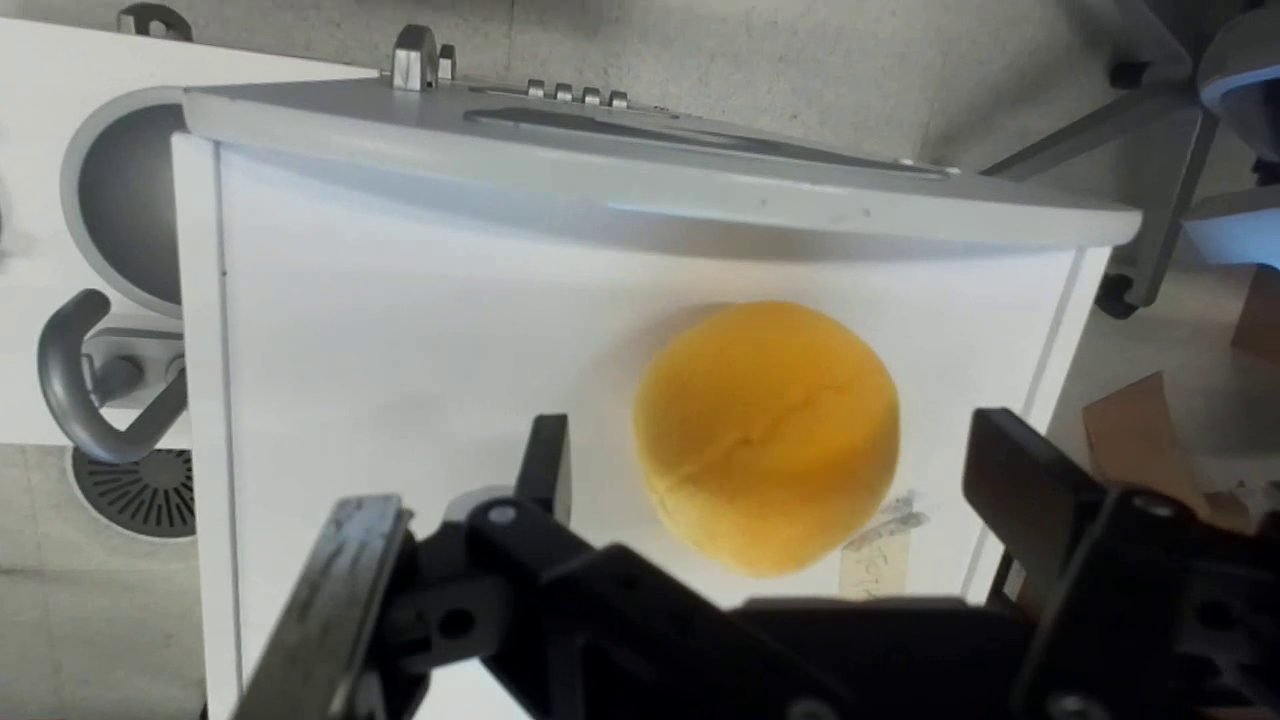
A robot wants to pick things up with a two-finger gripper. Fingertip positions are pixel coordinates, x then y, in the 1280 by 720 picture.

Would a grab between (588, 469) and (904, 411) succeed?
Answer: Yes

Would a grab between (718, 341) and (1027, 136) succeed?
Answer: No

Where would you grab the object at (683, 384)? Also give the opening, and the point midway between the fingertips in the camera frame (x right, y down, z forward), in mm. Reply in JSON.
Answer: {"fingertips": [[615, 514], [900, 327]], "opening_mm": 90, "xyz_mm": [31, 16, 194]}

